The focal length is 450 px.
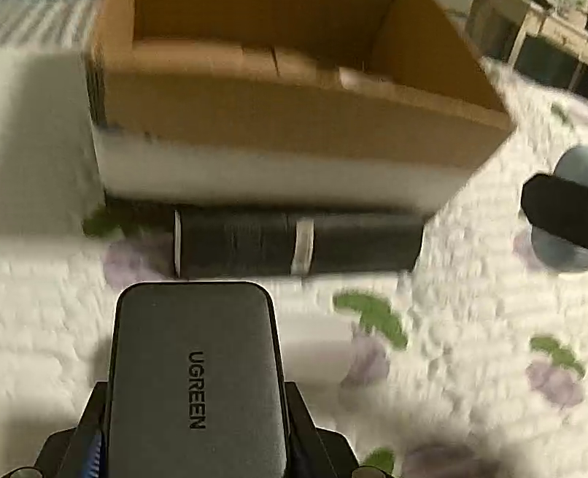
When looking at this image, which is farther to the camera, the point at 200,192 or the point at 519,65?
the point at 519,65

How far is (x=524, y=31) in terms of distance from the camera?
156.9 centimetres

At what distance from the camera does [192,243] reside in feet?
0.719

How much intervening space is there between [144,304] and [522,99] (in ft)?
1.493

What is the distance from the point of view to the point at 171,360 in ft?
0.330

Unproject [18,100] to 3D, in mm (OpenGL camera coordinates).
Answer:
(-186, 103, -261)

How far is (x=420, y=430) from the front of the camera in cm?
20.0

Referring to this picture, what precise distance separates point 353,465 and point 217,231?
156 mm

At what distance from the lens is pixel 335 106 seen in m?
0.189

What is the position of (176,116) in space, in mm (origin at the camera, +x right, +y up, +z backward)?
(-47, 52, -178)

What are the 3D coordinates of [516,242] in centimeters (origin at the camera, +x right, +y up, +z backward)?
(16.5, 0.1, -30.2)

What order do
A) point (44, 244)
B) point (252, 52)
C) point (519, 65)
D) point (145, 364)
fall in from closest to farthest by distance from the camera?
point (145, 364) → point (44, 244) → point (252, 52) → point (519, 65)

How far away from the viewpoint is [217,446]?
0.284 feet

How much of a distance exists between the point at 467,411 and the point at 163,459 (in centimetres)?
18.2

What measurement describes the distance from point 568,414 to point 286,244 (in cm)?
19.5

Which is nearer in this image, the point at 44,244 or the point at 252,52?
the point at 44,244

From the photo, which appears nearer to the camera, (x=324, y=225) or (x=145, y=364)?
(x=145, y=364)

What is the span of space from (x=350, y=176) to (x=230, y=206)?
6.5 cm

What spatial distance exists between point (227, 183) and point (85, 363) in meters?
0.110

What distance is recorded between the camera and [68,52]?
1.006 ft

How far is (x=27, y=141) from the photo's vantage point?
24.5 cm

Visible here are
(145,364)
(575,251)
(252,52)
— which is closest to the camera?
(145,364)

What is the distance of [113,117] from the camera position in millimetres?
172
